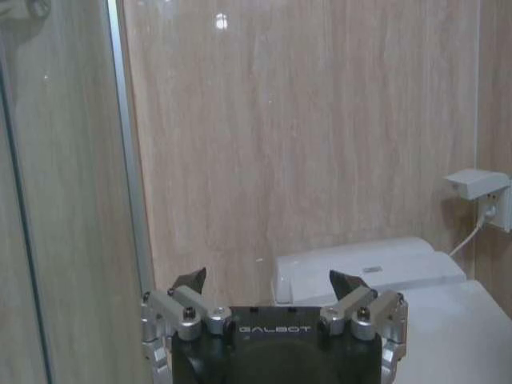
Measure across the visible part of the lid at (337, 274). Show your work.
True span ≈ 41.2 cm
Endpoints: (273, 285), (448, 256)
Apparent span = √((448 - 273)² + (285 - 256)²) = 177 px
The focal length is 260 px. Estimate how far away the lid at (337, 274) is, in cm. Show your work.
Distance from the camera = focal length · true span / apparent span = 260 · 41.2 / 177 = 60.5 cm
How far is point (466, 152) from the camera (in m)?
0.819
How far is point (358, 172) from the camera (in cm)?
80.7
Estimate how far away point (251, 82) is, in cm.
76.8
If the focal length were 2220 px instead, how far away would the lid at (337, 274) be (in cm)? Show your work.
Distance from the camera = focal length · true span / apparent span = 2220 · 41.2 / 177 = 516.7 cm
